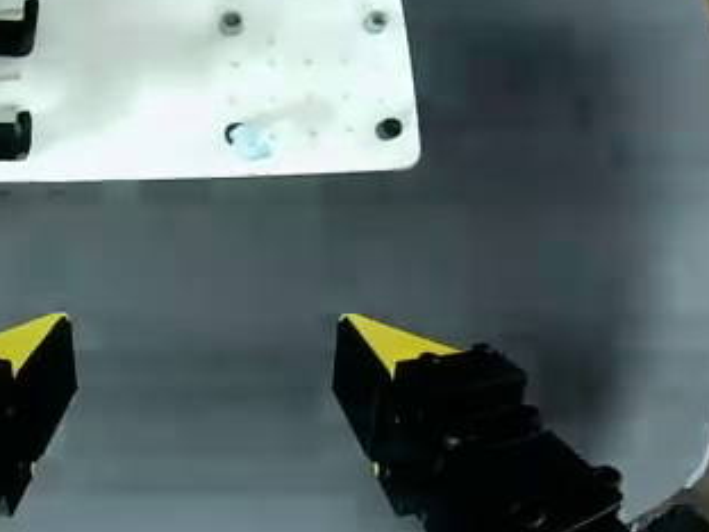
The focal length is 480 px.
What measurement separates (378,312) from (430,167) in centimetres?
8.5

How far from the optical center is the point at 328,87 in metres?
0.24

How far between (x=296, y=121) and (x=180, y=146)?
0.06 m

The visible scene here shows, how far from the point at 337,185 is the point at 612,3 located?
0.27 meters

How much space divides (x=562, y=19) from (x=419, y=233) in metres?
0.19

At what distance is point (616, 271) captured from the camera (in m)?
0.32

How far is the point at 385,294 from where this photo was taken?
267 millimetres

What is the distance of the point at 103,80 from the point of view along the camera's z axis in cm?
21.1

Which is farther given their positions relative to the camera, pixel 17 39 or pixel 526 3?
pixel 526 3

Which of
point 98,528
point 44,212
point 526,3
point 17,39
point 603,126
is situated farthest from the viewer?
point 603,126

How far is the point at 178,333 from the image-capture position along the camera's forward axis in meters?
0.24

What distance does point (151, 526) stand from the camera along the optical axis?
25.1 cm

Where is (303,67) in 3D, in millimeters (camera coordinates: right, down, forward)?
(-25, -104, 237)

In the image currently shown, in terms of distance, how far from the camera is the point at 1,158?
183mm

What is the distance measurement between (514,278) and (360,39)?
6.64 inches

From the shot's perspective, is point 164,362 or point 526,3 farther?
point 526,3

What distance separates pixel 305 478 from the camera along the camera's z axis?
0.27 meters

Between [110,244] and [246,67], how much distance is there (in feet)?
0.39

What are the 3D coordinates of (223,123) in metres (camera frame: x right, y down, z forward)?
(-0.066, -0.072, 0.230)

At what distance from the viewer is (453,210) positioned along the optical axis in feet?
0.90

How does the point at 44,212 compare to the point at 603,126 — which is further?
the point at 603,126

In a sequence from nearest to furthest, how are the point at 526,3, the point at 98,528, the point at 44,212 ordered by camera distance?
1. the point at 44,212
2. the point at 98,528
3. the point at 526,3

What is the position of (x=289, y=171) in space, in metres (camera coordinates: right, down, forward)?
(-0.033, -0.048, 0.241)
